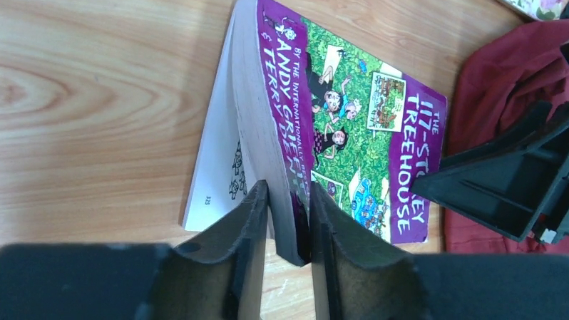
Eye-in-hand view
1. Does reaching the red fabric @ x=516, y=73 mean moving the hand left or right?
right
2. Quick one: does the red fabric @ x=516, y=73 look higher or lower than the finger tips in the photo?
higher
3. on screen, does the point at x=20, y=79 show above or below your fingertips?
above
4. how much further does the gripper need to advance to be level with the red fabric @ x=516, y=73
approx. 14.9 cm
